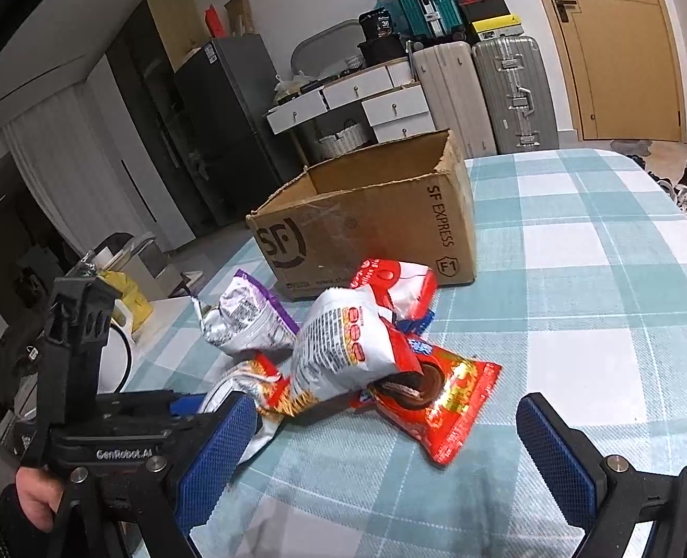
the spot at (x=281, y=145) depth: 234 centimeters
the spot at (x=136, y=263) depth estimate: 134 centimeters
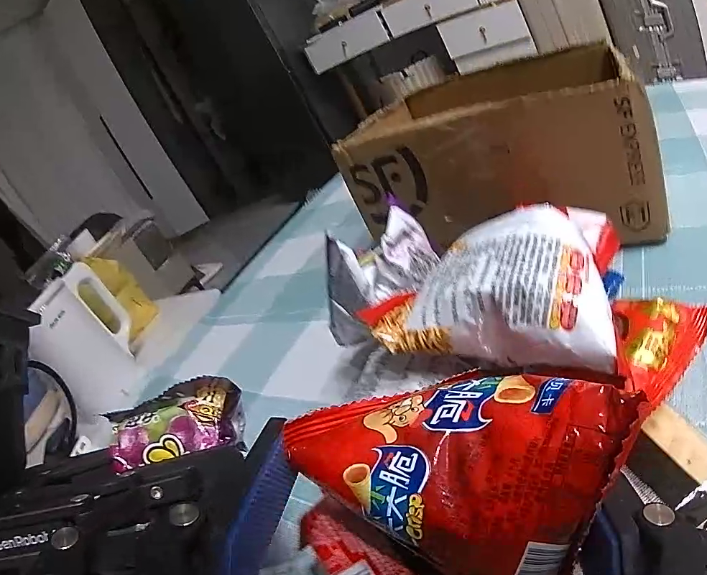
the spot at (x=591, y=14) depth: 133 centimeters
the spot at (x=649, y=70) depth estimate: 134 centimeters
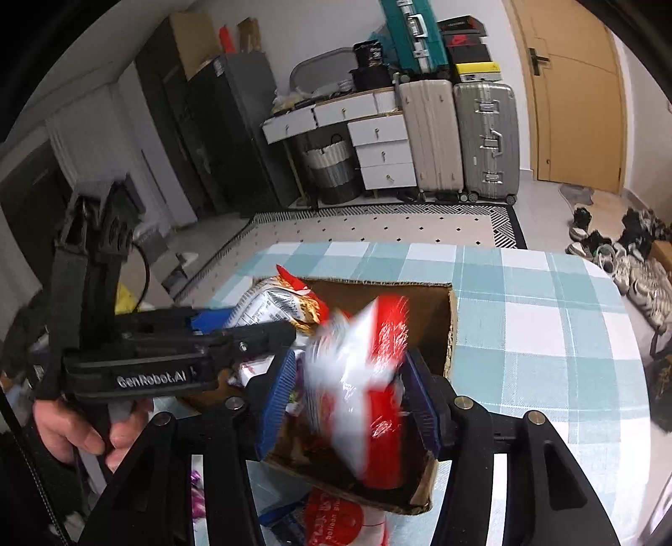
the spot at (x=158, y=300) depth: 115 centimeters
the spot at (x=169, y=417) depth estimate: 6 centimeters
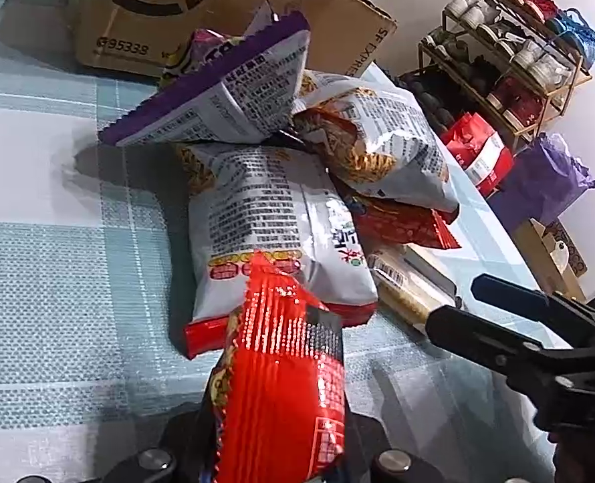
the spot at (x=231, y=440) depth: 8 centimeters
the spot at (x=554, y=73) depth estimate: 151 centimeters
